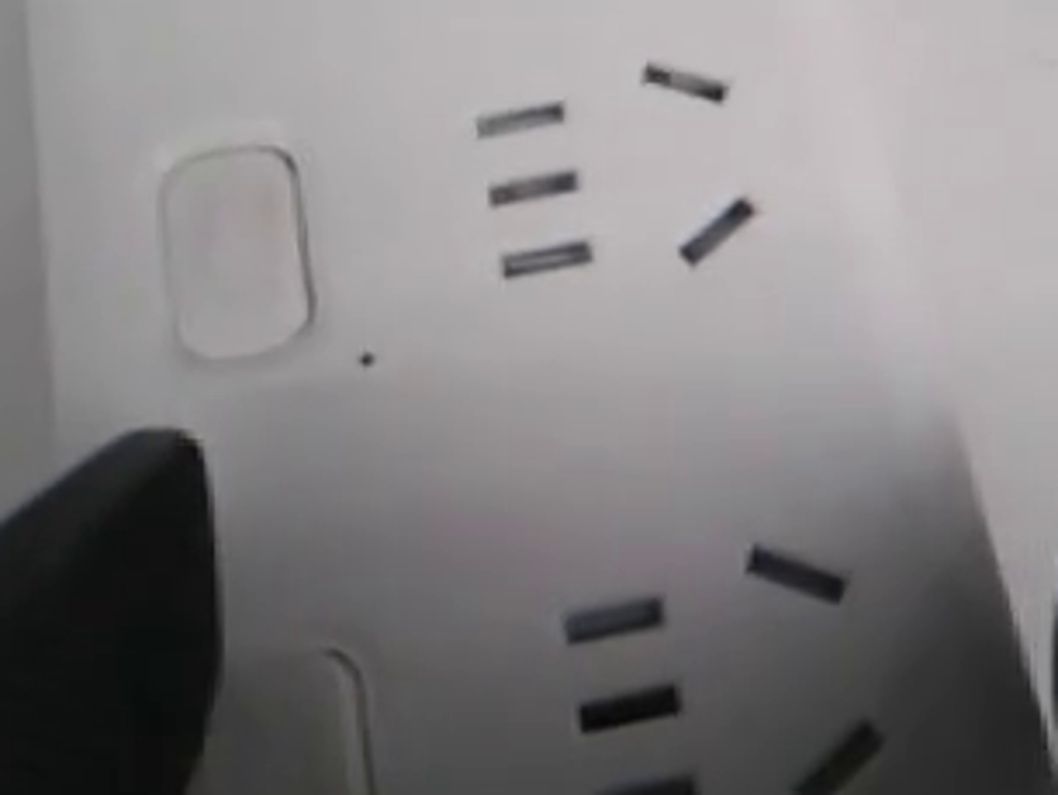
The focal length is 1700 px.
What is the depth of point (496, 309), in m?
0.140
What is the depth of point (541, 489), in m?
0.133
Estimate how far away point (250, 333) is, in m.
0.140
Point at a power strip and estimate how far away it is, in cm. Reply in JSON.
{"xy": [461, 178], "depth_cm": 14.4}
